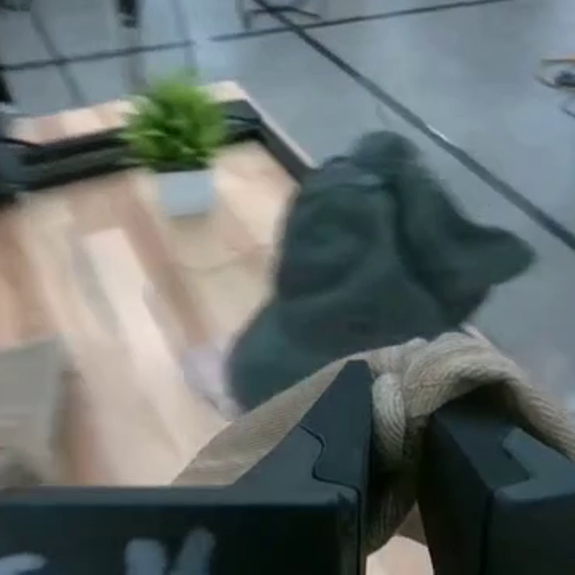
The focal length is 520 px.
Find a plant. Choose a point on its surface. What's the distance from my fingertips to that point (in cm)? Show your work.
Where the fingertips would meet: at (389, 378), depth ~ 10.9 cm
Plant: at (174, 133), depth ~ 52.8 cm
Forward = object depth - fingertip depth = 52.8 - 10.9 = 41.9 cm
Right of the fingertips ~ -17.8 cm
Down from the fingertips ~ -17.8 cm
Total distance = sqrt(forward**2 + right**2 + down**2) = sqrt(41.9**2 + (-17.8)**2 + (-17.8)**2) = 48.9 cm
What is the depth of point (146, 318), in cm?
51.1
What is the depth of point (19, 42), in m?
2.657
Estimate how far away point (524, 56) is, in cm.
315.7
